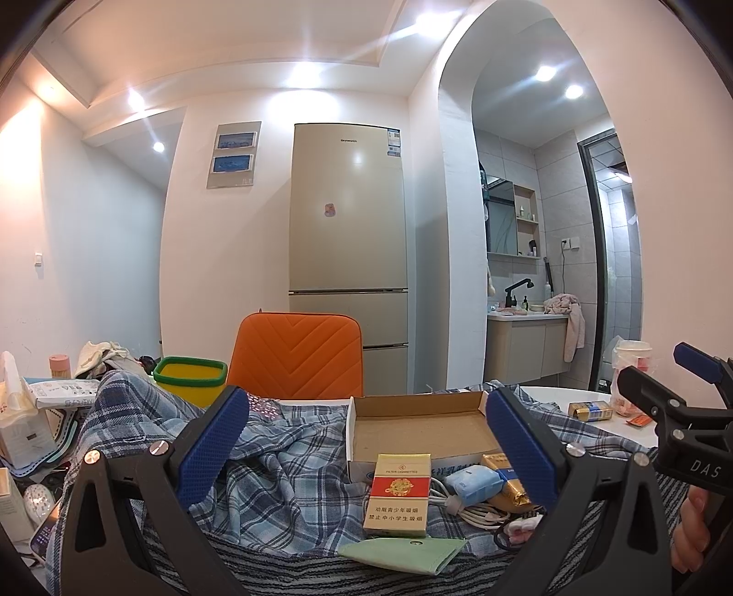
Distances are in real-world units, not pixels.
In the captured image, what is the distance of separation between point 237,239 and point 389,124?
1305 millimetres

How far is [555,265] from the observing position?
6.229 feet

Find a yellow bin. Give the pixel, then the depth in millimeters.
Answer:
(190, 381), 385 millimeters

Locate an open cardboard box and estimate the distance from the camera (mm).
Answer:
(422, 427), 418 mm

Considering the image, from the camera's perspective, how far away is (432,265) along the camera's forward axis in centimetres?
154.5

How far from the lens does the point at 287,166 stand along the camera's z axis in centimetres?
158.3

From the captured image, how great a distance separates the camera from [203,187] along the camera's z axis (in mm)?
1483

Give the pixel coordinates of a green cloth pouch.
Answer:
[403, 553]

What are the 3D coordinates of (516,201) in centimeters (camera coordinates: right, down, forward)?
(120.6, -83.2, 189.7)

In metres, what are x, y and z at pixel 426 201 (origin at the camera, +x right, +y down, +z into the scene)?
(0.370, -0.629, 1.578)

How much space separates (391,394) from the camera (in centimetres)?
124.8

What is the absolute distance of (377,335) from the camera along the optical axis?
4.004 ft

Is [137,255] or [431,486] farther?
[137,255]

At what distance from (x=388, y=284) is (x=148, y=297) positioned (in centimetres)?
300.8

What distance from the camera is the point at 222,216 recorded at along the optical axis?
152.1cm

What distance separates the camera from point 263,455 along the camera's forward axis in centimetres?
30.3

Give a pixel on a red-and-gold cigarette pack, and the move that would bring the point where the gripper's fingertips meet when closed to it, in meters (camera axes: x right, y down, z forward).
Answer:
(399, 495), offset (0.032, 0.138, 0.083)

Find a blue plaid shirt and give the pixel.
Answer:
(284, 463)

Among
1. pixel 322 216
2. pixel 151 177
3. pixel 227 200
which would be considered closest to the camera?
pixel 322 216

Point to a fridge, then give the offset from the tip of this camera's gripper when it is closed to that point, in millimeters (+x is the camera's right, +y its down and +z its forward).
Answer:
(348,257), offset (-68, -241, 1052)

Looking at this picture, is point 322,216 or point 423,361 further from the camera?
point 423,361

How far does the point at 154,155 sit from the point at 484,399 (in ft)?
10.729

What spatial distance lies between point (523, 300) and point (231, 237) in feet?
6.833
